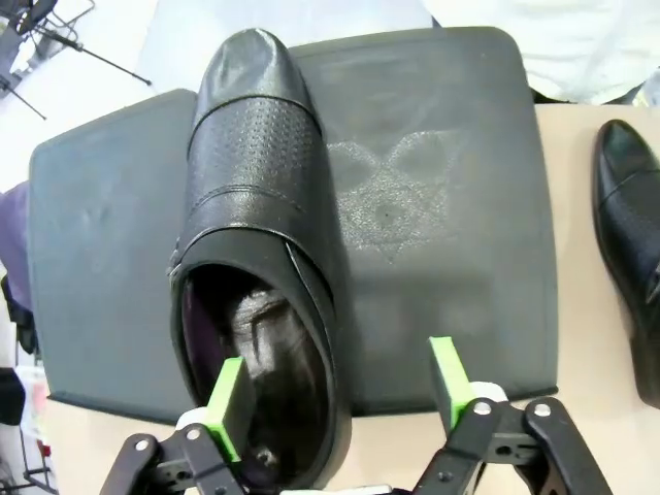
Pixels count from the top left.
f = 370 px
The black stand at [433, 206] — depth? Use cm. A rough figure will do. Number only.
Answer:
22
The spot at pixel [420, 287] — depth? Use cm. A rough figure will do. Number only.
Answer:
22
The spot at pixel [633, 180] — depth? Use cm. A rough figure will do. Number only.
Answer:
25
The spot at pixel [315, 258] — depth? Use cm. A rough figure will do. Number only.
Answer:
14
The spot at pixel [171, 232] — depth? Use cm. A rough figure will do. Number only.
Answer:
24
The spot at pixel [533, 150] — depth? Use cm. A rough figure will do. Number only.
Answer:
20
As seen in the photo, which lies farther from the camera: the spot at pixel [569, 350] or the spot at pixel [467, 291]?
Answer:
spot at pixel [569, 350]
